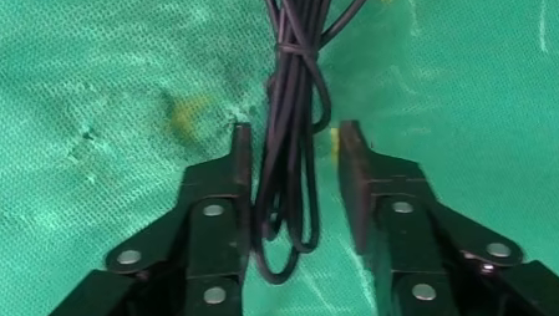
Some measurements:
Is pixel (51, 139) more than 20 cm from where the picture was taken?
Nope
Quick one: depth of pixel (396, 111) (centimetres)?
About 18.6 cm.
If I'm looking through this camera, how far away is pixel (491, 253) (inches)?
Pixel (491, 253) sits about 3.9 in away.
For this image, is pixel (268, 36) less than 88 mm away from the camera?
Nope
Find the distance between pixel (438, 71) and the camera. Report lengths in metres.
Roughly 0.188 m from the viewpoint.
